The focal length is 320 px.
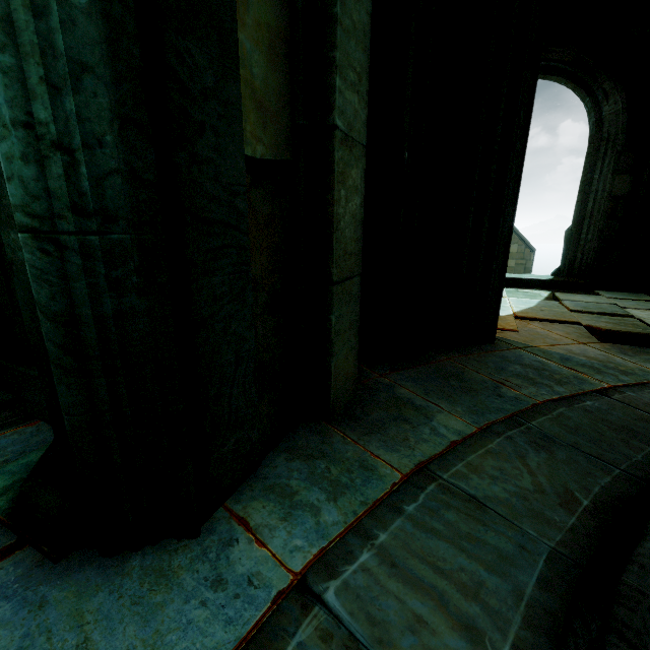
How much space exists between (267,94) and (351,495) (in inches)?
73.3

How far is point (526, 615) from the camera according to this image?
1.06 meters

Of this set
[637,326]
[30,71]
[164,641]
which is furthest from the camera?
[637,326]

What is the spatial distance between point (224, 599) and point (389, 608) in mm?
556

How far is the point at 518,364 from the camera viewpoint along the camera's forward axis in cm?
309

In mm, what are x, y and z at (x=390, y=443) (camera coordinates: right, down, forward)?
(388, 701, 1926)

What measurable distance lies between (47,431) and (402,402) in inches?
91.5

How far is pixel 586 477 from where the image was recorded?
167 cm

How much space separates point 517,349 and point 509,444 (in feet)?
6.13

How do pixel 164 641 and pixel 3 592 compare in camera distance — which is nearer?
pixel 164 641

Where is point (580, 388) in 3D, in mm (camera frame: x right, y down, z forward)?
(2060, 512, 2621)

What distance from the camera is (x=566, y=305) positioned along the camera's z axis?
536cm

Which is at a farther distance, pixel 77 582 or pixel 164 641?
pixel 77 582

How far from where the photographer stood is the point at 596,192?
7215 millimetres

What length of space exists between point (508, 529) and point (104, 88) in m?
2.10

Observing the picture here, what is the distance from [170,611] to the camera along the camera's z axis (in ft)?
3.51

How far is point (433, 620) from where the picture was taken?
1.05 meters

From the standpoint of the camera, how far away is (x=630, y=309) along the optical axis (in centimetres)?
531

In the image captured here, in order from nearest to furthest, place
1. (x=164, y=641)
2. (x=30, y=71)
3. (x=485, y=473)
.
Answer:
(x=30, y=71)
(x=164, y=641)
(x=485, y=473)

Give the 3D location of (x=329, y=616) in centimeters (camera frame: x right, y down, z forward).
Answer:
(1, 95, 106)

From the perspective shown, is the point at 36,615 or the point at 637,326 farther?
the point at 637,326

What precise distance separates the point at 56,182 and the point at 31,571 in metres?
1.37

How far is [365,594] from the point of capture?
1.12 m
